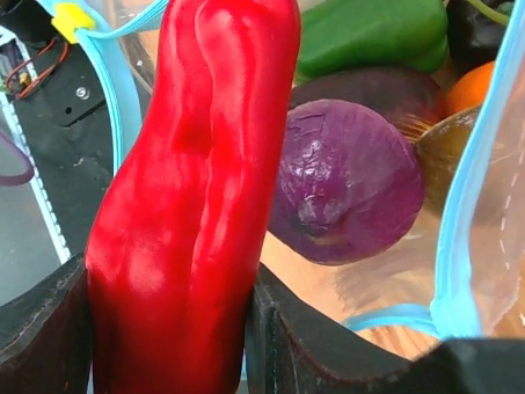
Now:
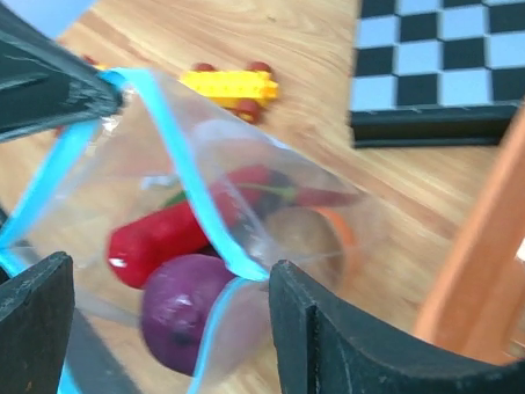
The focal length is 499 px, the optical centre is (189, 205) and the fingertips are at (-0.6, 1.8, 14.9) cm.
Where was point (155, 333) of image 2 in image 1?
[282, 209]
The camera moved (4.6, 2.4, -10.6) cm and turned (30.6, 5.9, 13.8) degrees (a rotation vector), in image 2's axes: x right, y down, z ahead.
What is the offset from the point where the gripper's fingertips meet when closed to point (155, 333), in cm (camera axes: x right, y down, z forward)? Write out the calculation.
In image 1: (282, 209)
Lens distortion: small
Corrected for the turn = (282, 209) rotated by (-30.6, -5.9, -13.8) degrees = (273, 479)
Parallax in y = 479 - 333 = 146 px
Pixels from centre = 479 - 205 = 274 px
Depth = (focal length * move down - pixels from centre * move ahead) / parallax = (499 * 2.4 - 274 * (-10.6)) / 146 = (1197.6 - (-2904.4)) / 146 = 4102 / 146 = 28.1 cm
Right of the camera = (x - centre x) * depth / focal length = (155 - 189) * 28.1 / 499 = -1.9 cm
Down from the camera = (y - centre y) * depth / focal length = (333 - 205) * 28.1 / 499 = 7.2 cm
From the fingertips = (right, down, depth) - fingertips = (-1.9, 7.2, 28.1) - (-0.6, 1.8, 14.9) = (-1.3, 5.4, 13.2) cm
Would the fingertips close on that exact spot? no
